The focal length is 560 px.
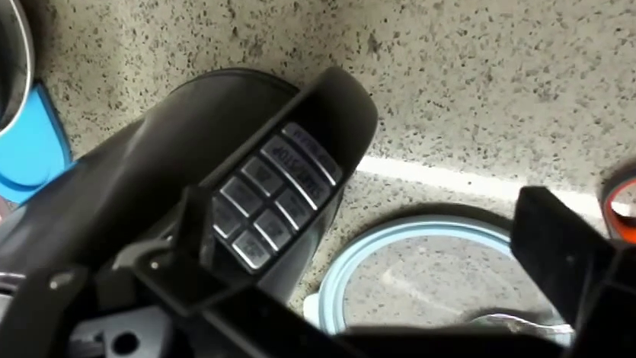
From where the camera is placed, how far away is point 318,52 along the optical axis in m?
0.376

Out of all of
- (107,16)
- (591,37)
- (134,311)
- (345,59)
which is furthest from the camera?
(107,16)

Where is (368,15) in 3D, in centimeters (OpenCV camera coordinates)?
(3.2, -10.5, 35.9)

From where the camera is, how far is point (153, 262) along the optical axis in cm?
11.1

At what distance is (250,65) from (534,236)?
0.274 m

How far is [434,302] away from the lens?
0.435m

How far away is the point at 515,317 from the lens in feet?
1.368

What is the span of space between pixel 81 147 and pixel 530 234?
1.298ft

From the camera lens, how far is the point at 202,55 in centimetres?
39.7

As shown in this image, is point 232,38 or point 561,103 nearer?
point 561,103

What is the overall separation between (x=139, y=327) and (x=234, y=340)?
35 millimetres

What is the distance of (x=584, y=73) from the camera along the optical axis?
345 mm

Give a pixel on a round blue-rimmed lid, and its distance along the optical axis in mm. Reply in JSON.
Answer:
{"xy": [333, 290], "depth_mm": 443}

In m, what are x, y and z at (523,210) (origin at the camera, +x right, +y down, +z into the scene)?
(0.057, 0.009, 0.163)

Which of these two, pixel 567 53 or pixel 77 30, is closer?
pixel 567 53

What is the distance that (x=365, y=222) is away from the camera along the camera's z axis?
42.2cm

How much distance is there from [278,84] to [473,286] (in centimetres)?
20.2

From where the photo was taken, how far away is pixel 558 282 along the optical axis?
0.146 m
